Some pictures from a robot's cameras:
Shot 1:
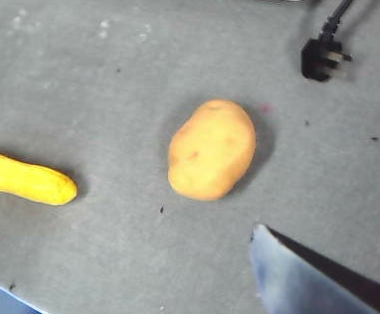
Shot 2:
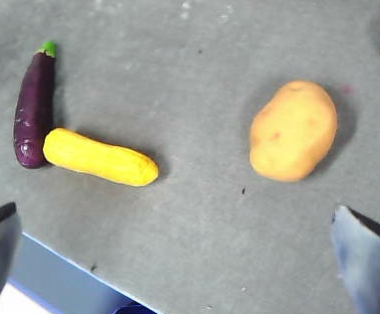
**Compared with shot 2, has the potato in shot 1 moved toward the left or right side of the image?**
left

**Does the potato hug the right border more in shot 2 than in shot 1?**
yes

